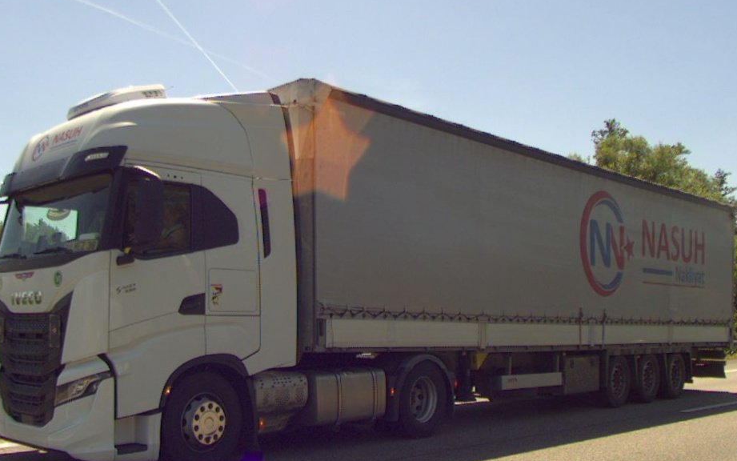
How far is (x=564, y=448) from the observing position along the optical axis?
9432mm

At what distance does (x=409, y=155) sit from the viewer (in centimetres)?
1048

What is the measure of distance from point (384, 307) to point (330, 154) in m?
1.93

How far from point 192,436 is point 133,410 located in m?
0.70

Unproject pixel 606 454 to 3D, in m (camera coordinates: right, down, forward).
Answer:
(2.61, 2.41, 9.07)

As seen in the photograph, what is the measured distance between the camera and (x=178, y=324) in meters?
7.59

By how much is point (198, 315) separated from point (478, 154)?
540 centimetres

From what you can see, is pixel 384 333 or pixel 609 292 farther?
pixel 609 292

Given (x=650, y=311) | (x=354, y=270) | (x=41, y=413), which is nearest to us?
(x=41, y=413)

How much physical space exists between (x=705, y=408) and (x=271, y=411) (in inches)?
349

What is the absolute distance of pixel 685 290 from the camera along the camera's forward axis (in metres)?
16.9

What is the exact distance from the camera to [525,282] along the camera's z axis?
1241 cm

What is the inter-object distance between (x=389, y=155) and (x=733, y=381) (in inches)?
553

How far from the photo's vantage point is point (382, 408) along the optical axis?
388 inches

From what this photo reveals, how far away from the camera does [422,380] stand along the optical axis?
10.4 meters

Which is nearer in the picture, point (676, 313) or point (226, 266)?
point (226, 266)

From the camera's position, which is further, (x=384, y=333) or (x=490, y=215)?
(x=490, y=215)

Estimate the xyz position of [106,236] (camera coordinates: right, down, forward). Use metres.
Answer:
(-2.68, 0.04, 7.88)

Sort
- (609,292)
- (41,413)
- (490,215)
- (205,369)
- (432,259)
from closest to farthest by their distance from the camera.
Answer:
(205,369) < (41,413) < (432,259) < (490,215) < (609,292)

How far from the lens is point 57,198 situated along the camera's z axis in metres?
8.96

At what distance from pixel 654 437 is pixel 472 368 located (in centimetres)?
270

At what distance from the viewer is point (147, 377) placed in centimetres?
729

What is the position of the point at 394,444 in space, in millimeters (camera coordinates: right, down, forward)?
(303, 2471, 9490)
